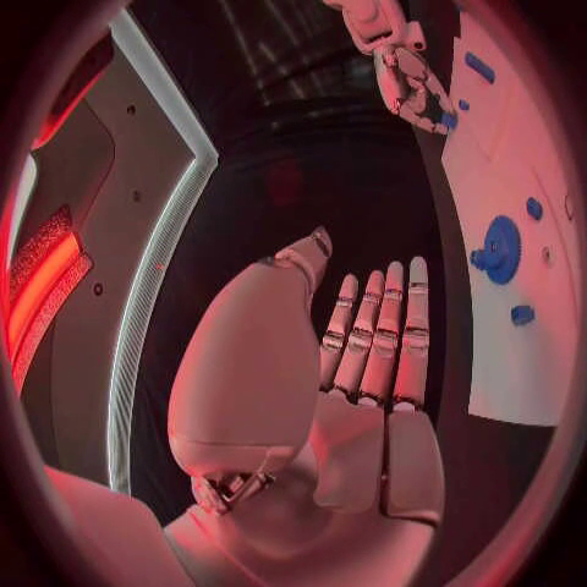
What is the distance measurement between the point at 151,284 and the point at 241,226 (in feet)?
2.51

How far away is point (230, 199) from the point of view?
1.04 m

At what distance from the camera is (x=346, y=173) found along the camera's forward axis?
80.1cm

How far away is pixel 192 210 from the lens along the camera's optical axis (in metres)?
1.18

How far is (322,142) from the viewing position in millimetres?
968

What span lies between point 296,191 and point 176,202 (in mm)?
1004

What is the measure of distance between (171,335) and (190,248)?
0.49 metres

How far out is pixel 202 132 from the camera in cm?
110.5

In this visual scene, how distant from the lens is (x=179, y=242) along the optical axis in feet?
3.52

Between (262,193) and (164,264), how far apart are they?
0.84 metres

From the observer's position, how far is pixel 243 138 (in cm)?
126.5

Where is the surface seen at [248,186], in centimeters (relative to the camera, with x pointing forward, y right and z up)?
(102.6, -32.9, 59.1)

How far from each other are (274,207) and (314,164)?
1.133ft

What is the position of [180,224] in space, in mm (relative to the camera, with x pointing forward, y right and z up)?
(1095, -937, 445)

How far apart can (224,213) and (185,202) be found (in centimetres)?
49.8

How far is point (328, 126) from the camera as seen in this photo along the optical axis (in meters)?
1.03

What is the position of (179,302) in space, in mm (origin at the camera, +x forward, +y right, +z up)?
(858, -716, -46)

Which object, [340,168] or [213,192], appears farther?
[213,192]

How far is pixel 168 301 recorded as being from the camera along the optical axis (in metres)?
0.89
